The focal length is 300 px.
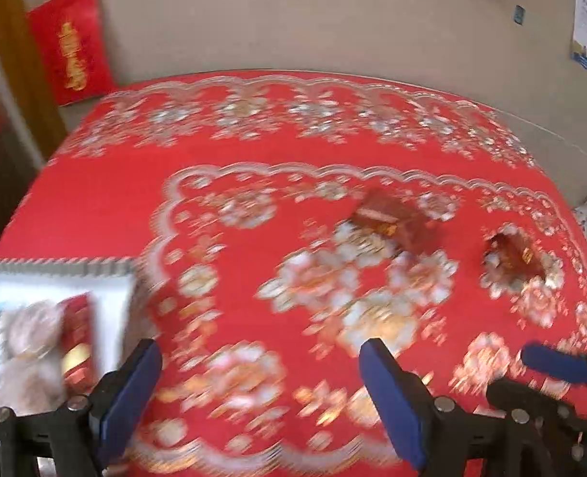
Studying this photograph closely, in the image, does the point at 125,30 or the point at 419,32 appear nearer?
the point at 125,30

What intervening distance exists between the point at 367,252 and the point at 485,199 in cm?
20.6

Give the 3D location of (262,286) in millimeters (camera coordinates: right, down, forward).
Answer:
(-23, 36, 218)

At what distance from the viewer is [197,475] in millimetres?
129

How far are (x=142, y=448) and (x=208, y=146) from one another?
30.8 centimetres

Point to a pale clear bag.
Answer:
[28, 350]

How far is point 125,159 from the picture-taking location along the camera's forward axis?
1.007 ft

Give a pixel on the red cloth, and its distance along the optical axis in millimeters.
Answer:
(272, 317), 203 millimeters

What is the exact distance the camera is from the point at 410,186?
0.310 meters

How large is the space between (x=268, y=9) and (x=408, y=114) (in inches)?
11.96

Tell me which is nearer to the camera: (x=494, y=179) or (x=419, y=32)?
(x=494, y=179)

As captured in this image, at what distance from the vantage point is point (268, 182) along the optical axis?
0.291 m

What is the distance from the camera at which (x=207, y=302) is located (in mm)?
205

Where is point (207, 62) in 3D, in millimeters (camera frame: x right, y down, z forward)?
(-154, -342, 480)

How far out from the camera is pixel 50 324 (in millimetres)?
144

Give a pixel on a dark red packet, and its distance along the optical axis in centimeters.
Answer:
(396, 220), 24.1 centimeters

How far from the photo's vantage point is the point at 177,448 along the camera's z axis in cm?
13.9

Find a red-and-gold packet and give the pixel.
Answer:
(77, 339)

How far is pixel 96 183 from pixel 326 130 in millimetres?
290

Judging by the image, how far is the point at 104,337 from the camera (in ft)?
0.570

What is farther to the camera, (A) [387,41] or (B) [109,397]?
(A) [387,41]

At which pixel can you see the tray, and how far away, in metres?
[48,265], 0.172 metres
